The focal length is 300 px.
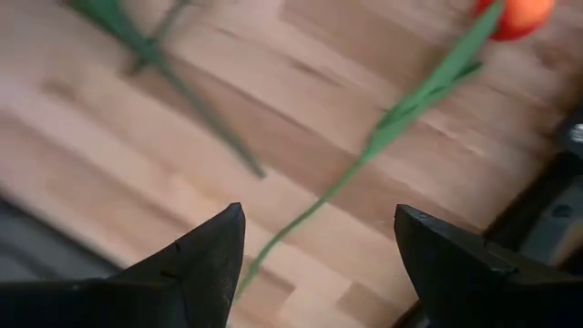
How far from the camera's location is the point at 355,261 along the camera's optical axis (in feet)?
0.80

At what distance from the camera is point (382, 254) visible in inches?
9.31

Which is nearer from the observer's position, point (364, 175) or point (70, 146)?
point (364, 175)

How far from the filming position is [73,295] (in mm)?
35

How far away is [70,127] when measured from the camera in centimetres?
26.5

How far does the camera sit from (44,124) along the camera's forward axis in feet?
0.89

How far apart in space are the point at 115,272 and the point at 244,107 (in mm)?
246

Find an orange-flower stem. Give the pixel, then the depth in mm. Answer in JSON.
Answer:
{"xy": [400, 118], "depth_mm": 195}

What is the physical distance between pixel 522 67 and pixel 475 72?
2.5 centimetres

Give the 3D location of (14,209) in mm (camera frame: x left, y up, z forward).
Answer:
(309, -49, 319)

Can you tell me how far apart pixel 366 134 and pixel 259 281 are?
6.71 inches

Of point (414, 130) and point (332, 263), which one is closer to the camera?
point (414, 130)

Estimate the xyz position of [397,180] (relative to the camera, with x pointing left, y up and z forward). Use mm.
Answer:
(-72, -12, 213)

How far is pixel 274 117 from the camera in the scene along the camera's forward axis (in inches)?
8.57

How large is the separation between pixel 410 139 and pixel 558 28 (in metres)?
0.10

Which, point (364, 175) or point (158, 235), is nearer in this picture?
point (364, 175)

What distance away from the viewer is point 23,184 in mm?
304

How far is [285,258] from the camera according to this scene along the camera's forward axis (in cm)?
25.9
